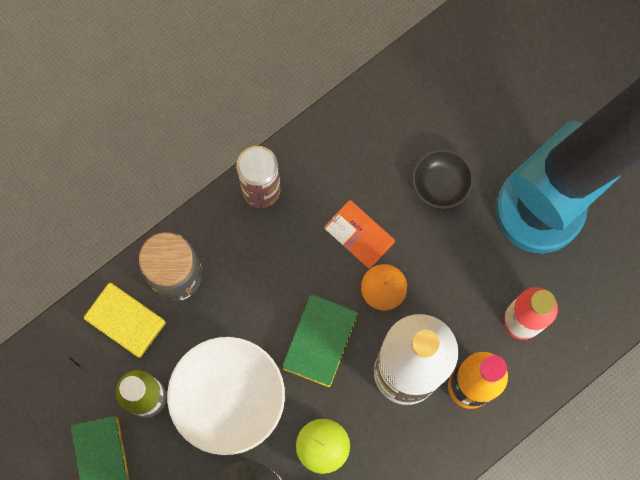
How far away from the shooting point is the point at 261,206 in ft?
5.677

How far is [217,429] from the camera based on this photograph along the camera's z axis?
5.495 feet

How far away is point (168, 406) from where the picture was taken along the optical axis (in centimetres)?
164.1

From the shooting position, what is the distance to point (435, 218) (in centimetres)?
174.2

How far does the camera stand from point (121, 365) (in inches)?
66.89

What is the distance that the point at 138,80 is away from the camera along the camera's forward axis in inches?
100.82

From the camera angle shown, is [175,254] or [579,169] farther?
[175,254]

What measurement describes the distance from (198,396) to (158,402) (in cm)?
8.7

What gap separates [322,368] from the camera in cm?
167.2

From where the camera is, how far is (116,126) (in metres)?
2.541

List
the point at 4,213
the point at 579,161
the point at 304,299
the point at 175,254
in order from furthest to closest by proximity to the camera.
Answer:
the point at 4,213 → the point at 304,299 → the point at 175,254 → the point at 579,161

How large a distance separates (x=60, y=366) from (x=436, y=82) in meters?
0.654

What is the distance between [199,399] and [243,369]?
0.071 metres

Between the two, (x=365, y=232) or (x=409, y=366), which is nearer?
(x=409, y=366)

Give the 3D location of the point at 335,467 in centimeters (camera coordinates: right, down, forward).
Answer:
(2.0, 29.4, 162.6)

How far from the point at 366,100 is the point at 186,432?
0.526 meters

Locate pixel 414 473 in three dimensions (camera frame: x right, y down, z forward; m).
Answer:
(0.125, 0.310, 1.671)
